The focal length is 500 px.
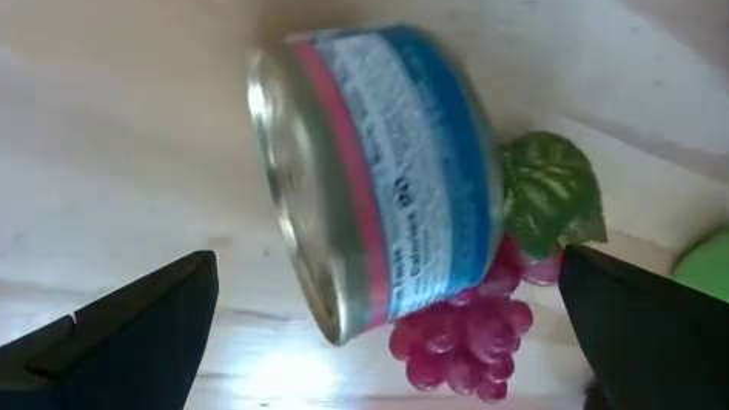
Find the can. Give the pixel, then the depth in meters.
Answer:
[379,181], 0.103 meters

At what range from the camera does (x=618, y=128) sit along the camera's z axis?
22.6cm

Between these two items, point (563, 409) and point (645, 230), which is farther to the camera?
point (563, 409)

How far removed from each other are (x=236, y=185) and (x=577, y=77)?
141mm

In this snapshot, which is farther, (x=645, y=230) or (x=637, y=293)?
(x=645, y=230)

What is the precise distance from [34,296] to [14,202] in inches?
1.70

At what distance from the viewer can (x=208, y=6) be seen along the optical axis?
145 mm

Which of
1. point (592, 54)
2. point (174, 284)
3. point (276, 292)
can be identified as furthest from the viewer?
point (276, 292)

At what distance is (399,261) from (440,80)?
1.62 inches

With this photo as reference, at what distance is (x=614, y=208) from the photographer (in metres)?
0.26

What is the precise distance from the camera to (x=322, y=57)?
0.11 meters

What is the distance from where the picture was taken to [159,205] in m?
0.18

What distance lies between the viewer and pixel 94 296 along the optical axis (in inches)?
7.63

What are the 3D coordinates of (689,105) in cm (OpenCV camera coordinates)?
(14.9, -4.6, 23.1)

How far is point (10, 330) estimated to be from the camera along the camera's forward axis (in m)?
0.19

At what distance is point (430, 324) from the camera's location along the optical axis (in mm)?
198

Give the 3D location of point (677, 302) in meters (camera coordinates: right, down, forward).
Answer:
(0.049, 0.015, 0.080)

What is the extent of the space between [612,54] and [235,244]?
0.553 feet
